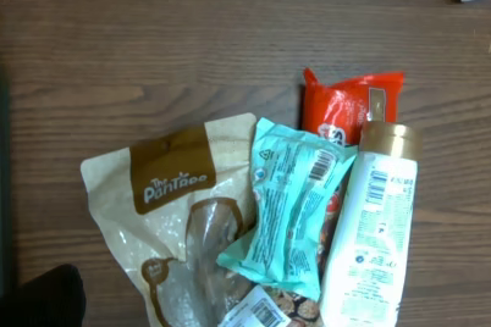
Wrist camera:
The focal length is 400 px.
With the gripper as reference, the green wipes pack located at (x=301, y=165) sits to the right.
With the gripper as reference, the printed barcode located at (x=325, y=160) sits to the right.
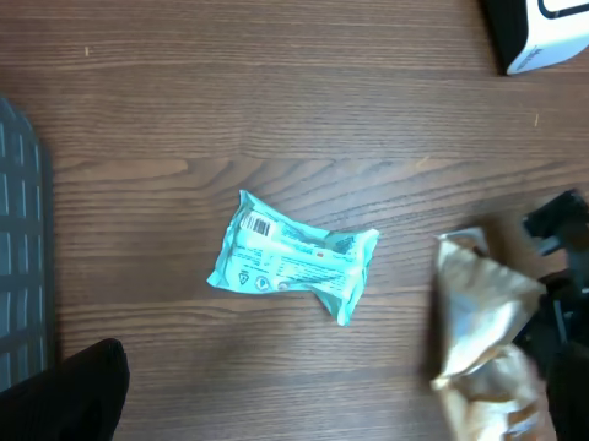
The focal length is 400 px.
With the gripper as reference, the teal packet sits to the left.
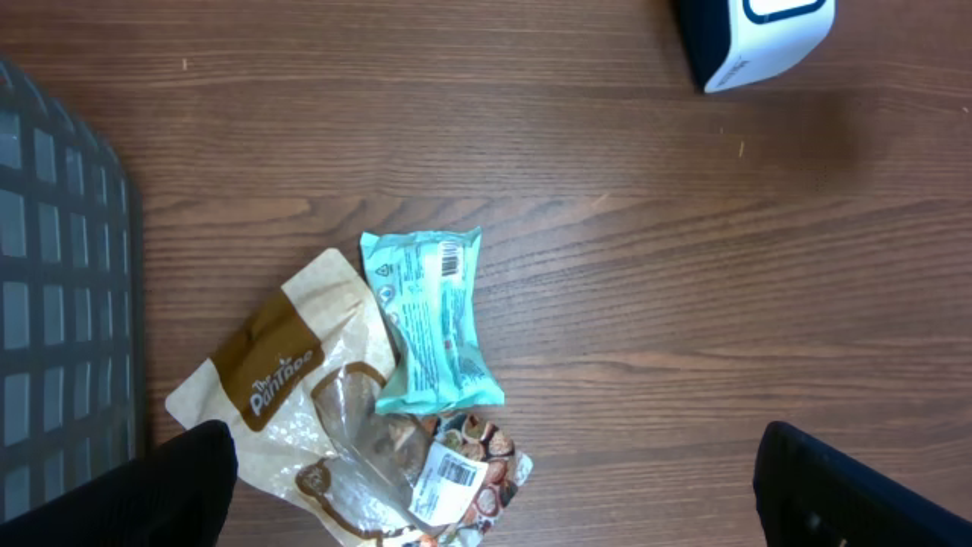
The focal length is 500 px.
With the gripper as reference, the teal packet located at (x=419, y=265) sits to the left.
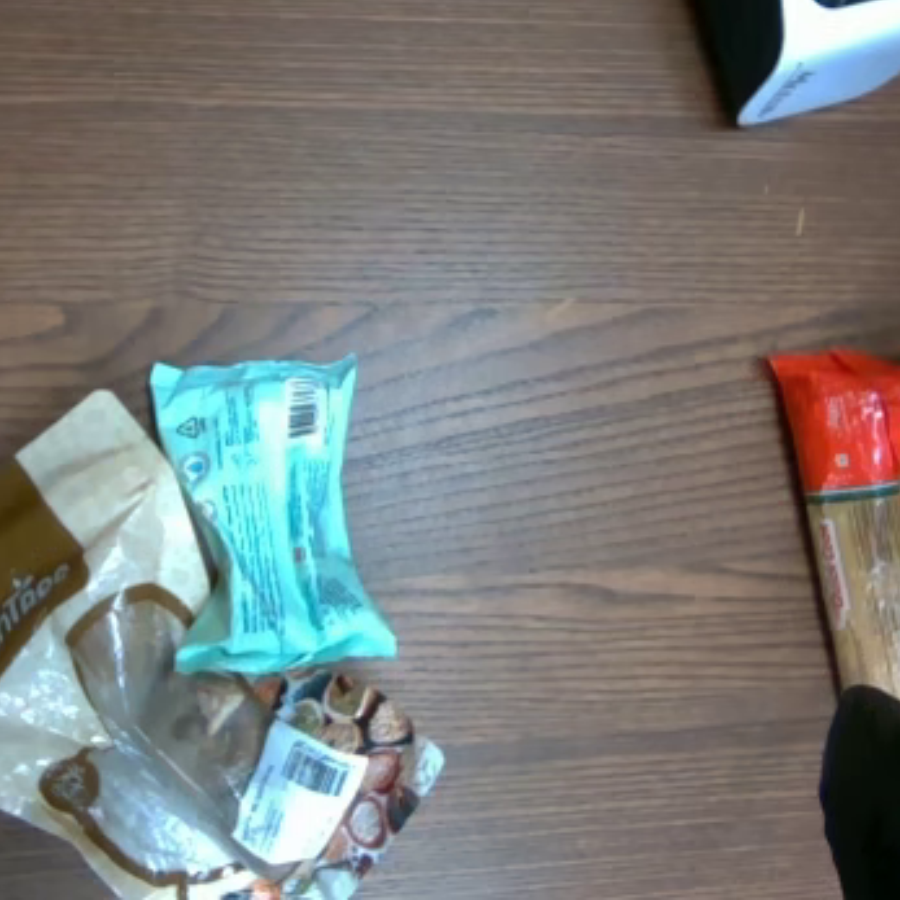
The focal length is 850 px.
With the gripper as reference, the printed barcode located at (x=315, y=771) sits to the left.
